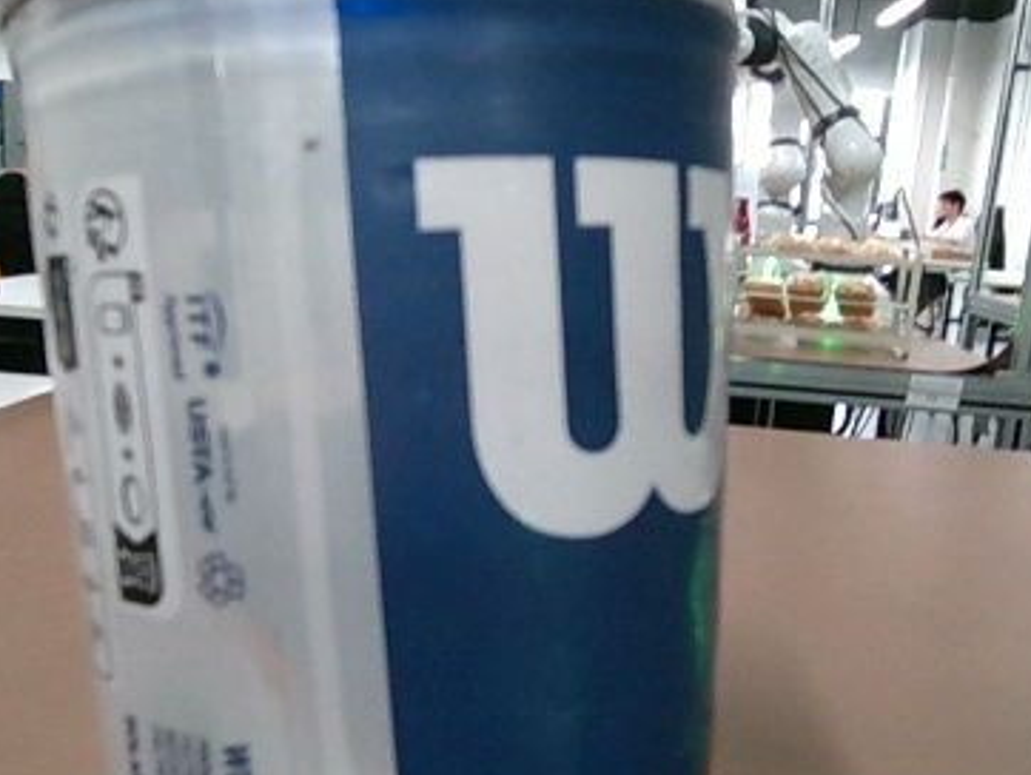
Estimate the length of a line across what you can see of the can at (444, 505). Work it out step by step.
Real span: about 5.7 cm
Endpoints: (75, 505), (716, 505)
Span in pixels = 716 - 75 = 641 px
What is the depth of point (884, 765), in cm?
45.8
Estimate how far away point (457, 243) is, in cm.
8.5
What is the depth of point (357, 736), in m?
0.092
